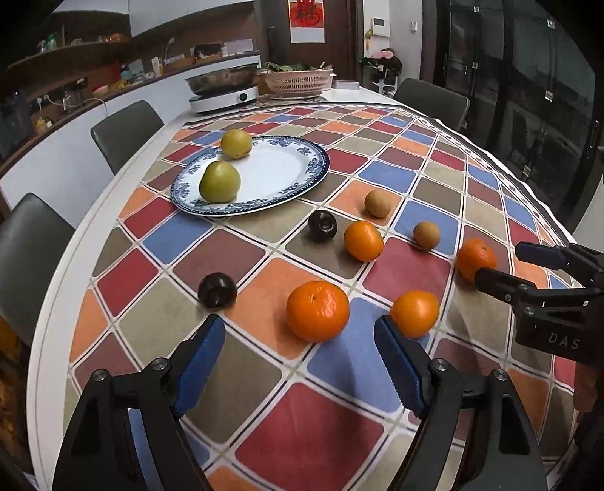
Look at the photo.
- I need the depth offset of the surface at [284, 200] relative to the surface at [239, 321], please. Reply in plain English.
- About 6.6 centimeters further away.
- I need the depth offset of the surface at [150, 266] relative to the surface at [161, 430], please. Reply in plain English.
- About 15.4 centimeters further away.
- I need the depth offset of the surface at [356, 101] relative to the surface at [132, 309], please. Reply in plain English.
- About 45.4 centimeters further away.
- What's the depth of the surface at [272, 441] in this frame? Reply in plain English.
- Its depth is about 10.4 centimeters.
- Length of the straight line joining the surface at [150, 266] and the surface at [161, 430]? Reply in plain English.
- Straight line: 19.3 centimeters.
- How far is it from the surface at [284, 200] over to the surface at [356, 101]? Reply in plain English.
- Approximately 63.2 centimeters.
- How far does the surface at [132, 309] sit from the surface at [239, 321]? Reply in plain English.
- Approximately 10.7 centimeters.
